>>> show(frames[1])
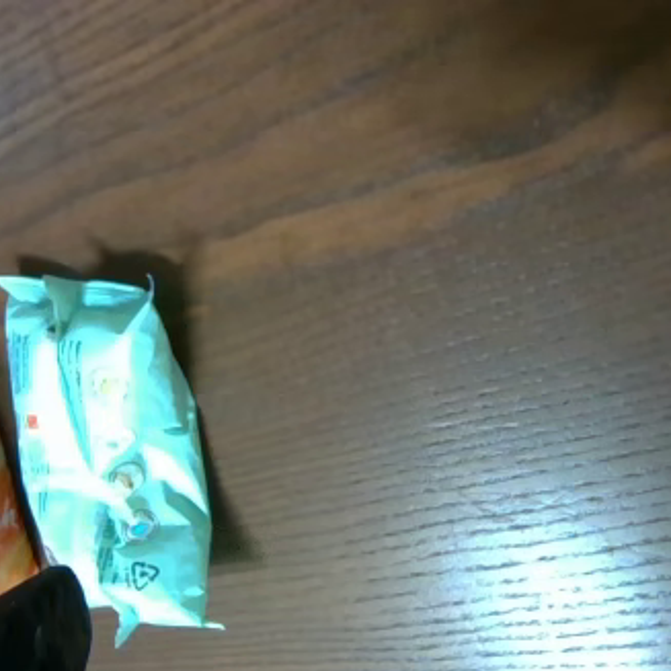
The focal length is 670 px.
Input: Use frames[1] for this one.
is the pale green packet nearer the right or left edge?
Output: left
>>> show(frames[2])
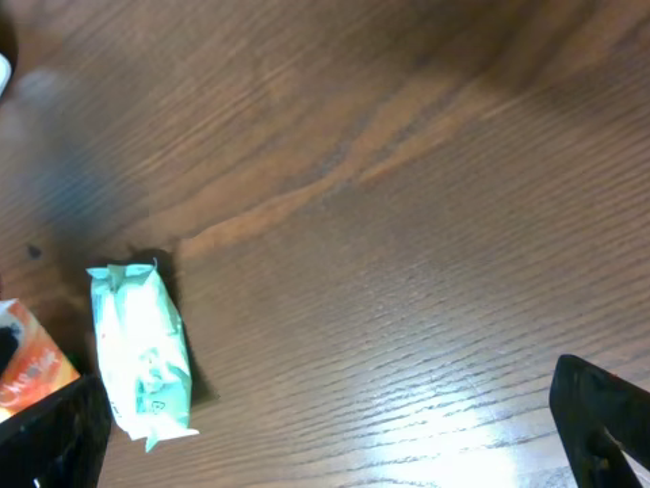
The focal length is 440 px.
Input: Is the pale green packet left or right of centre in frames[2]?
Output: left
